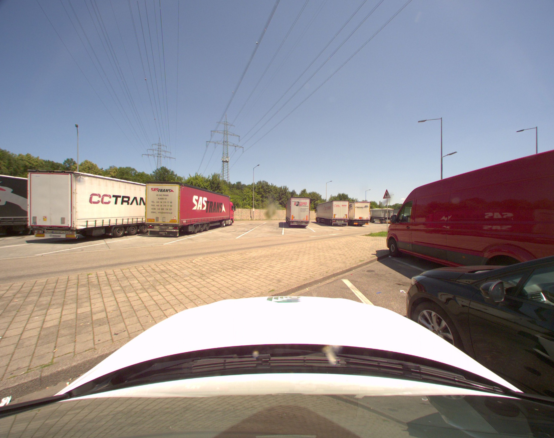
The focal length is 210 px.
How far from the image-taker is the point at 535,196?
325 centimetres

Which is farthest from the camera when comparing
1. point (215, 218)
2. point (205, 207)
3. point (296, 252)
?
point (215, 218)

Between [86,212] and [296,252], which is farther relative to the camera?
[86,212]

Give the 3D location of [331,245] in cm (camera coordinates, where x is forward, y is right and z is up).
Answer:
(1037, 253, -135)

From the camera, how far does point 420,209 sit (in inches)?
248

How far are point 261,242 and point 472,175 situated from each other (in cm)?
1004

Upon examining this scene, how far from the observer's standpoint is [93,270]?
5.93 metres

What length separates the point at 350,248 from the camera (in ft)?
30.4

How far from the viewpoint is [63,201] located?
11386mm

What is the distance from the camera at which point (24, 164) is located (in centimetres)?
7459

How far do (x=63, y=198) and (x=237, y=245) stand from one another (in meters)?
9.95

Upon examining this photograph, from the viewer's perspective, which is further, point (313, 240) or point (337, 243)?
point (313, 240)

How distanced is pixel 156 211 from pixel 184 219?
1.99 m

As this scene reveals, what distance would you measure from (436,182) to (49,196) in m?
18.0

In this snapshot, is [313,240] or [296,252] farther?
[313,240]

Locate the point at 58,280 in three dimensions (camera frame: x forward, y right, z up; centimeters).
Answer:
(457, -491, -137)

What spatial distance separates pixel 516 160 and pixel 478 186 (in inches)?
31.3

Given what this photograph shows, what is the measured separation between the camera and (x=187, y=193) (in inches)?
641

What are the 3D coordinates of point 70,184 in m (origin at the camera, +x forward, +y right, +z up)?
(11.13, -11.30, 1.76)

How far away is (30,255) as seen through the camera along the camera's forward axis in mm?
8885

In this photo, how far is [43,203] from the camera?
11.5m

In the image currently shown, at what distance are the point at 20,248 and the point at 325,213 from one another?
34.4m

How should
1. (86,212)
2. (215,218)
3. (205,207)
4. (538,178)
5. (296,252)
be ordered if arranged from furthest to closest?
(215,218)
(205,207)
(86,212)
(296,252)
(538,178)
